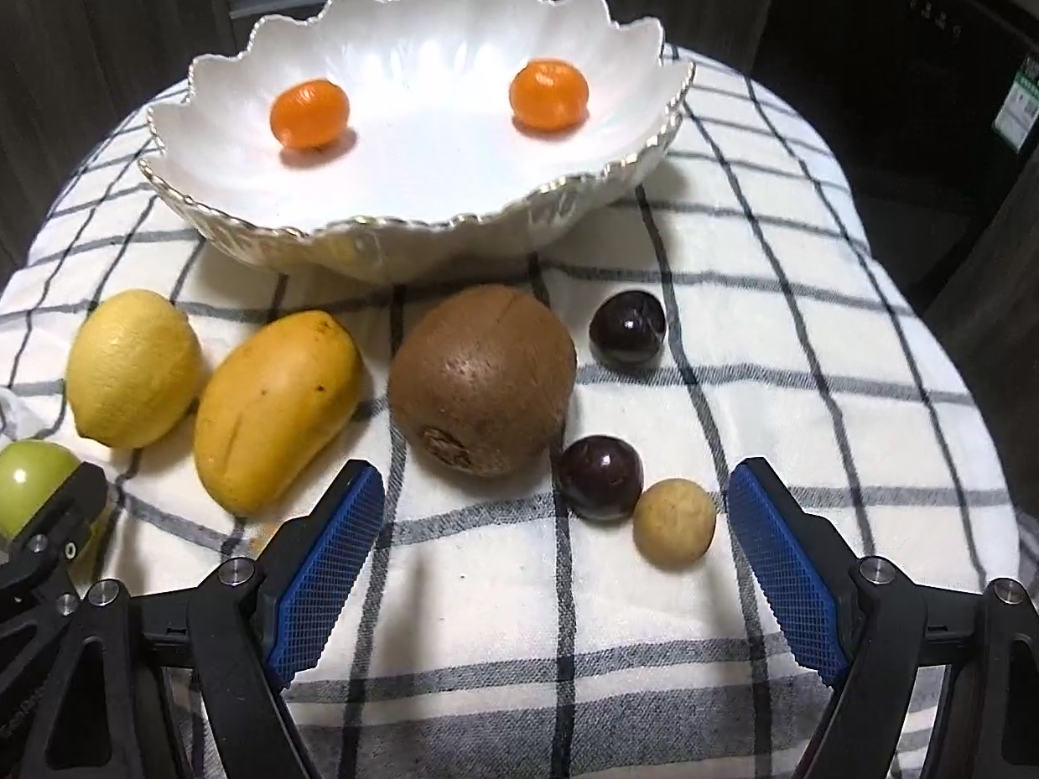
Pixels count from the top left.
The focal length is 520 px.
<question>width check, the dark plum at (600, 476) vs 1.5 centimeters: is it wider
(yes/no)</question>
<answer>yes</answer>
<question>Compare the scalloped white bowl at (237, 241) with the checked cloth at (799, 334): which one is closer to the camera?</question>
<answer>The scalloped white bowl, it seems.</answer>
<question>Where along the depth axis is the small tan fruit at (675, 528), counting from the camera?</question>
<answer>About 14.1 centimeters from the camera.</answer>
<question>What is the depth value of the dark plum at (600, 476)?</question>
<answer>The dark plum at (600, 476) sits about 15.1 centimeters away.</answer>
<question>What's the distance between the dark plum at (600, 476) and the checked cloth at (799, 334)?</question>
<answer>That's roughly 12.4 centimeters.</answer>
